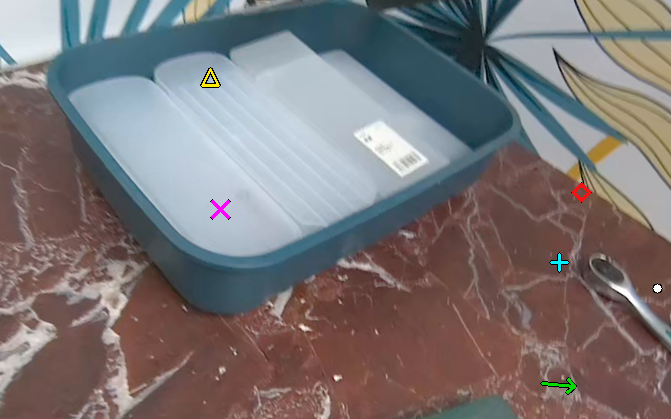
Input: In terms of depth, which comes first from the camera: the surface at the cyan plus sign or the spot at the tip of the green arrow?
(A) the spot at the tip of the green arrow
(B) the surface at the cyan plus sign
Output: (A)
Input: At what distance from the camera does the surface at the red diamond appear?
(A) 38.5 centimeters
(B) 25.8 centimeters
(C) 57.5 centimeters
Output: (C)
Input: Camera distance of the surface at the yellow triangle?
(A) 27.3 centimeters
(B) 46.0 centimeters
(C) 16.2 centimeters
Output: (B)
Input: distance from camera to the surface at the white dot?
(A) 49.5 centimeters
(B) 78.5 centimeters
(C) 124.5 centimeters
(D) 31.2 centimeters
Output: (A)
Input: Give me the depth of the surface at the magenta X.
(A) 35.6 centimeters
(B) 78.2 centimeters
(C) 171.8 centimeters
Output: (A)
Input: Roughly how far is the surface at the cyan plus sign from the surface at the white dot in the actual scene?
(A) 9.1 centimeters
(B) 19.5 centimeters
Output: (A)
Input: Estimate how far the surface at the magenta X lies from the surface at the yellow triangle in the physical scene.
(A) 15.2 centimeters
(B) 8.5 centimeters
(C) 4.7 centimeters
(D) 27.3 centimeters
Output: (A)
